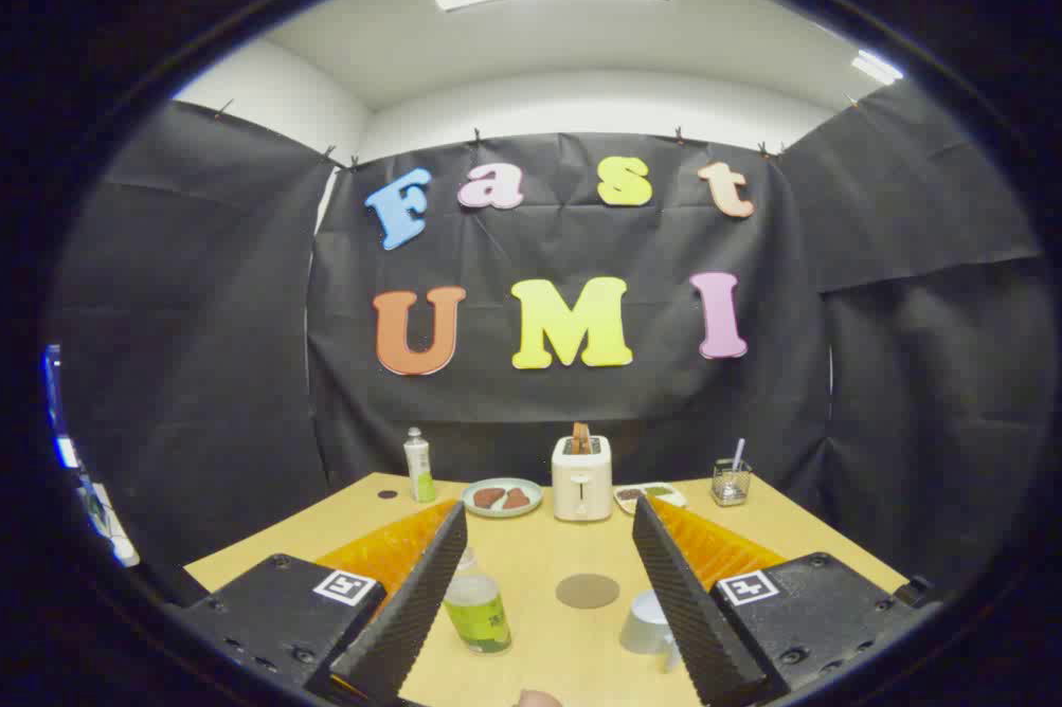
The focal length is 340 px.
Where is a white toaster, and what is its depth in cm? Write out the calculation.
Position in the image: (581, 477)
Edges: (551, 479), (611, 477)
Apparent size = √((611 − 551)² + (479 − 477)²) = 60 px
True size ≈ 12.5 cm
Distance from the camera = focal length × true size ÷ apparent size = 340 × 12.5 ÷ 60 = 70.8 cm
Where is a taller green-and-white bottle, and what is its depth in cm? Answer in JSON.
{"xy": [417, 466], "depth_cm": 74.5}
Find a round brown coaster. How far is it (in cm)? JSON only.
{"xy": [588, 591], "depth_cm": 41.1}
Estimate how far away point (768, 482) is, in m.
0.893
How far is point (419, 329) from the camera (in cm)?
100.4
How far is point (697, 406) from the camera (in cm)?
92.9
